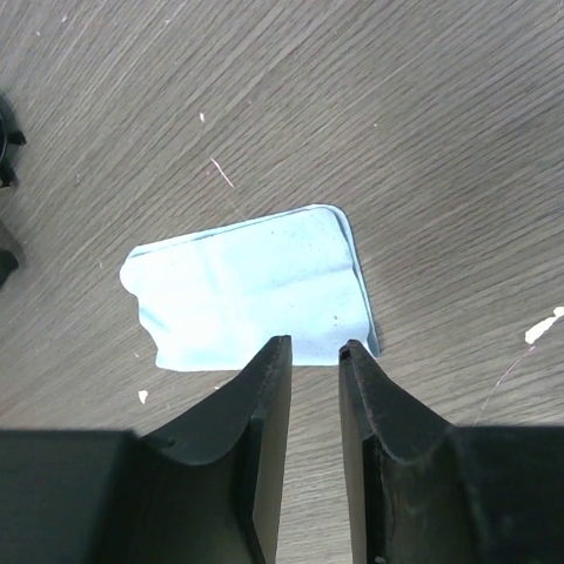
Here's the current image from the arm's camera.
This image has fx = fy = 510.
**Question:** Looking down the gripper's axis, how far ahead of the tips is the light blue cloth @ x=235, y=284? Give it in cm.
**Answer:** 7.4 centimetres.

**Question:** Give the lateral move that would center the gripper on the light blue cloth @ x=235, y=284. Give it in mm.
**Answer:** 38 millimetres left.

